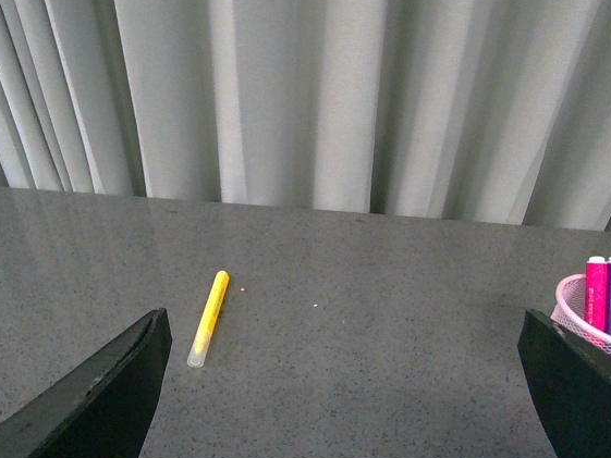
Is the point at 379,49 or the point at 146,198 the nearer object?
the point at 379,49

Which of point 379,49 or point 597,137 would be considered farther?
point 597,137

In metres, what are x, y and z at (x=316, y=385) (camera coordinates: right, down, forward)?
(0.010, 0.141, 0.389)

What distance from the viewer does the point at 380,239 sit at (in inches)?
24.11

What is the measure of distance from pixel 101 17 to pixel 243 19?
20.0 centimetres

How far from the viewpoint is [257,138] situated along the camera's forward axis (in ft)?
2.060

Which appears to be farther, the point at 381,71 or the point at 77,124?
the point at 77,124

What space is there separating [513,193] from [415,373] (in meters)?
0.373

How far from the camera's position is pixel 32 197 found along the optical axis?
2.232 ft

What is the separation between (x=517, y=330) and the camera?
1.526 ft

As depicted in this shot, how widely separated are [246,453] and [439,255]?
36.7cm

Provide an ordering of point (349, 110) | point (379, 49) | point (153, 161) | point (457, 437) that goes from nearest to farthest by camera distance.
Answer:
1. point (457, 437)
2. point (379, 49)
3. point (349, 110)
4. point (153, 161)

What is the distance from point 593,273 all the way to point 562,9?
33.2 centimetres

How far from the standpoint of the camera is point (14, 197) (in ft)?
2.225

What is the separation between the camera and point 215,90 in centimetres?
60.4

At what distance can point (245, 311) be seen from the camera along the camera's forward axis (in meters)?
0.470

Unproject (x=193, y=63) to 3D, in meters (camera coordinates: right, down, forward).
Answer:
(-0.156, -0.230, 0.605)

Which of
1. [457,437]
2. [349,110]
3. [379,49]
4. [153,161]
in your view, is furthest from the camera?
[153,161]

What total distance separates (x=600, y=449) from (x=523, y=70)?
1.972 feet

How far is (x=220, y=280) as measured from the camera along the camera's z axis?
49.1 cm

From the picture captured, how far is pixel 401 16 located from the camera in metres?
0.563

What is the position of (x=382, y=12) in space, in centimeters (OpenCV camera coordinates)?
(9.3, -26.0, 52.4)

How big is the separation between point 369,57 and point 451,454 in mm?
452
